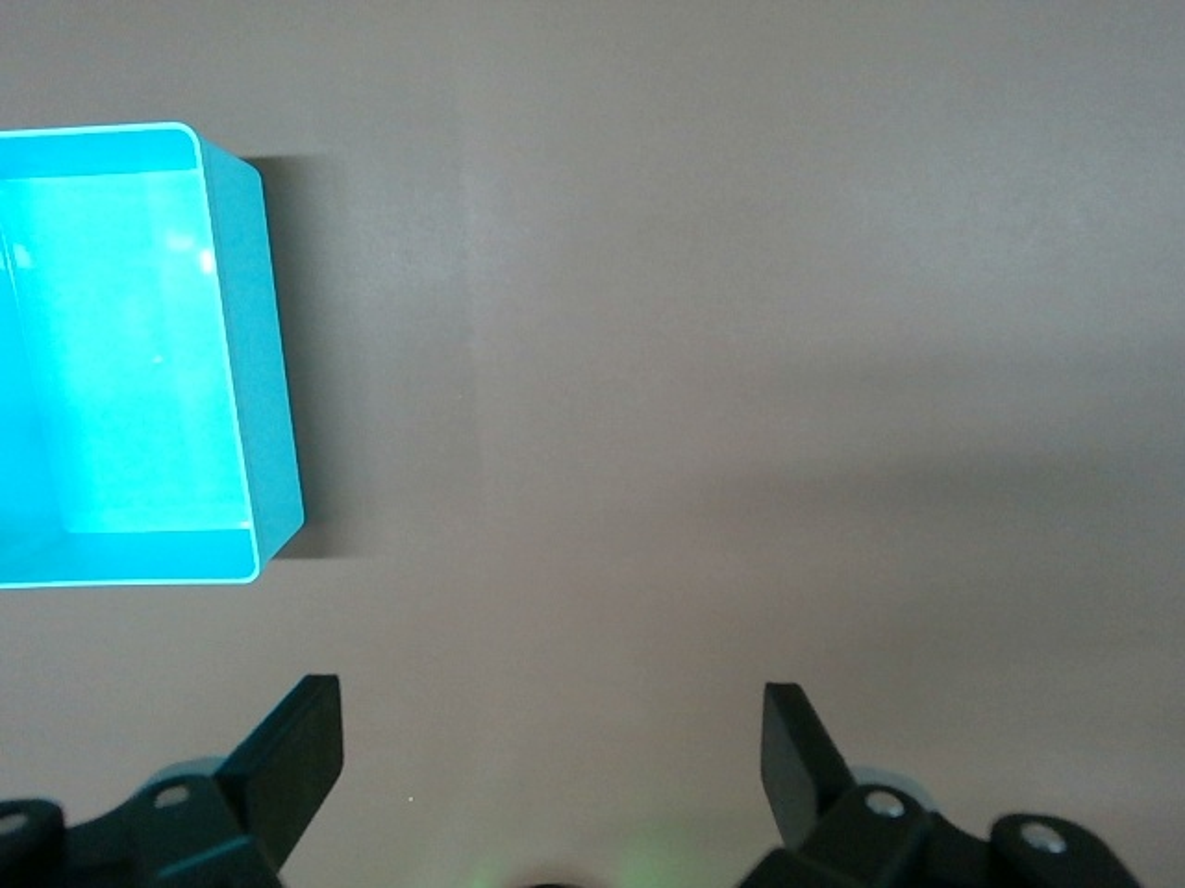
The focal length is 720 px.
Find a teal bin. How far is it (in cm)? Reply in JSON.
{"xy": [150, 452], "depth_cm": 61.7}
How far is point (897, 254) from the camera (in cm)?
56.0
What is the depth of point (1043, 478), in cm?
59.3
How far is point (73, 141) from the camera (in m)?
0.486
